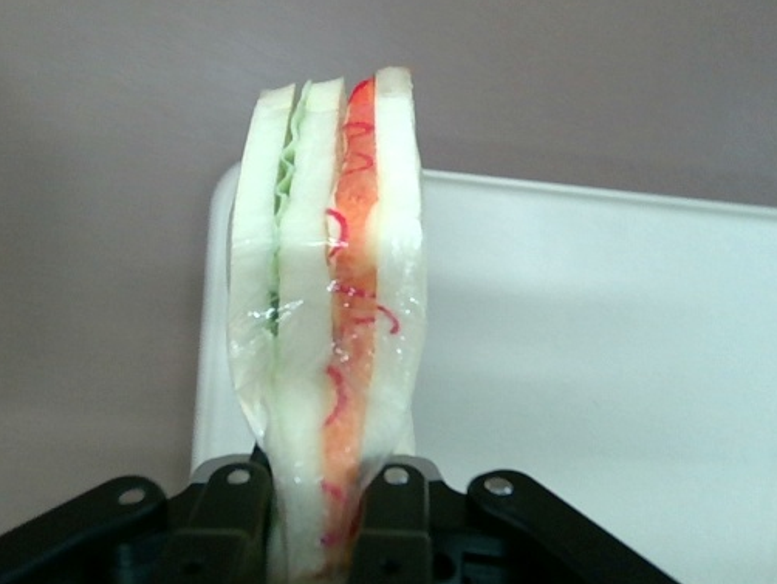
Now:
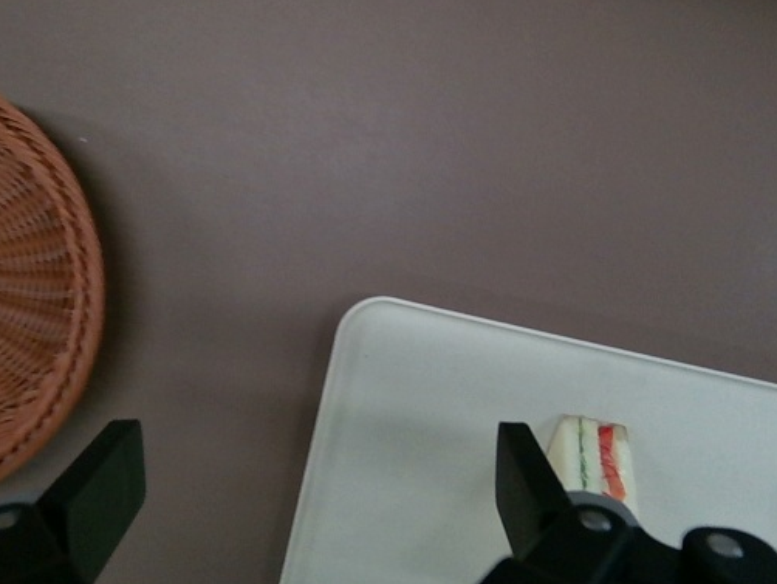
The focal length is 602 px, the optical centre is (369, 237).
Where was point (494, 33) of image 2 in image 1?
out of view
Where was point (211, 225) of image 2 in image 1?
[27, 86]
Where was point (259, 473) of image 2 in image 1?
[145, 405]
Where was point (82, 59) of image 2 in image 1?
out of view
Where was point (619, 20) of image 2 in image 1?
out of view
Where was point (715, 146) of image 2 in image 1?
out of view
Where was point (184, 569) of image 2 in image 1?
hidden
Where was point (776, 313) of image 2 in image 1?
out of view
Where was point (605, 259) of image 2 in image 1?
[560, 74]
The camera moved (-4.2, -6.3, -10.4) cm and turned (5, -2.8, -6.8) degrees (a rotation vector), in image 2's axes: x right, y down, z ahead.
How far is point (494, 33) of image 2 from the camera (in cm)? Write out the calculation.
In image 1: out of view, so can't triangulate
Estimated depth ≈ 43.6 cm
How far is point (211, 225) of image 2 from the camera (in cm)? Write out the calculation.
In image 1: (27, 86)
Lens distortion: small
With the camera's turn undone = (27, 86) rotated by (-5, 2.8, 6.8) degrees = (87, 108)
Parallax in x = 87 - 211 = -124 px
Pixels from centre = 87 - 369 = -282 px
Depth = (focal length * move right - pixels from centre * move ahead) / parallax = (602 * (-4.2) - (-282) * (-10.4)) / (-124) = (-2528.4 - 2932.8) / (-124) = -5461.2 / (-124) = 44.0 cm
